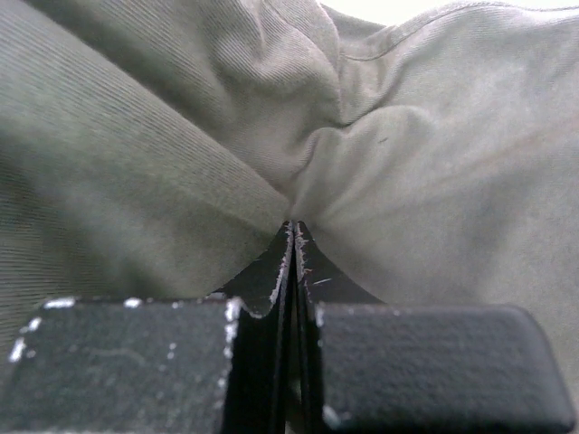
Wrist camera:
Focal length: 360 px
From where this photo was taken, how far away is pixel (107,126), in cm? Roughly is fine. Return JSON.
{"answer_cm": 11}

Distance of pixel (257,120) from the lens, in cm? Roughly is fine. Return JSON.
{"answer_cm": 17}

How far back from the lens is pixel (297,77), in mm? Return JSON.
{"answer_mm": 167}

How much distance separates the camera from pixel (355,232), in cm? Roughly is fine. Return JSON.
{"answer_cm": 18}

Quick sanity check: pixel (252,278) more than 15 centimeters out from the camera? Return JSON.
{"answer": false}

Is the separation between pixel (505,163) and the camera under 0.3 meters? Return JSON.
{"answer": true}

